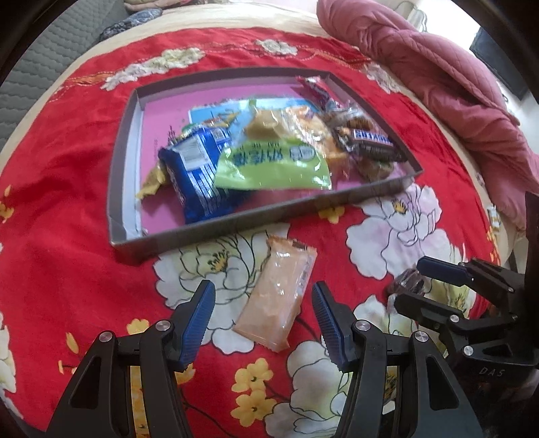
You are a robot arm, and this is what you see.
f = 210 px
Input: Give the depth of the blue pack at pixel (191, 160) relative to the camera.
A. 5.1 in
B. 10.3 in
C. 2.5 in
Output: A
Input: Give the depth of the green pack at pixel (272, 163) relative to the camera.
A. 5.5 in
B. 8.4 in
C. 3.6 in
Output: A
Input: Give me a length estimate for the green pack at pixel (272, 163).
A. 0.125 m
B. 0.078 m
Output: B
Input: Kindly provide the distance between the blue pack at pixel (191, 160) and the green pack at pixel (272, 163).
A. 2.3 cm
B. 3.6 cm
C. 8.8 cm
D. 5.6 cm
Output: D
